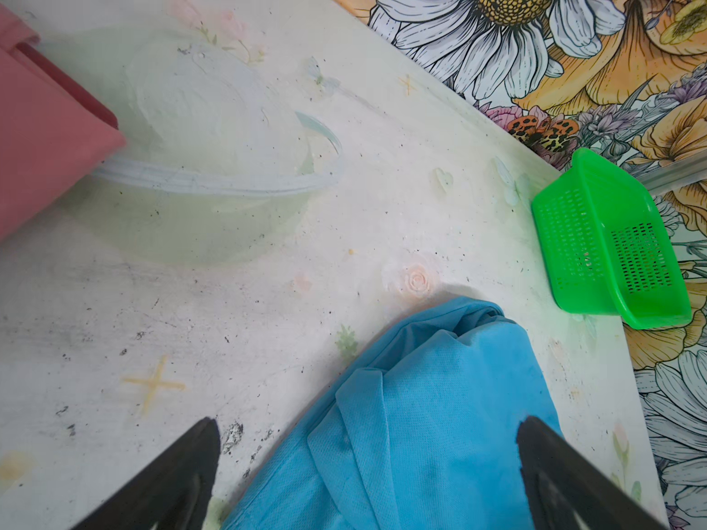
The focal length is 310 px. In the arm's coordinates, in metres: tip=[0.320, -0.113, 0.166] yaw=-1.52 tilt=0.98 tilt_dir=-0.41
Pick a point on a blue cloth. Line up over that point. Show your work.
Blue cloth: at (395, 467)
Spot straight below the gripper: (245, 414)
Error right in the image ≈ 0.097 m
Error up in the image ≈ -0.034 m
Image right, in the arm's axes = (cos(yaw), sin(yaw)) = (cos(-1.52), sin(-1.52)) = (0.051, -0.999)
Image up, in the arm's axes = (-sin(yaw), cos(yaw)) = (0.999, 0.051)
Move = error right * image right + error up * image up = 0.097 * (0.051, -0.999) + (-0.034) * (0.999, 0.051) = (-0.029, -0.099) m
Goal = tip + move = (0.320, -0.113) + (-0.029, -0.099) = (0.291, -0.212) m
Length of the move = sqrt((-0.029)^2 + (-0.099)^2) = 0.103 m
Lined up to begin with (within 0.02 m)? 0.103 >= 0.02, so no
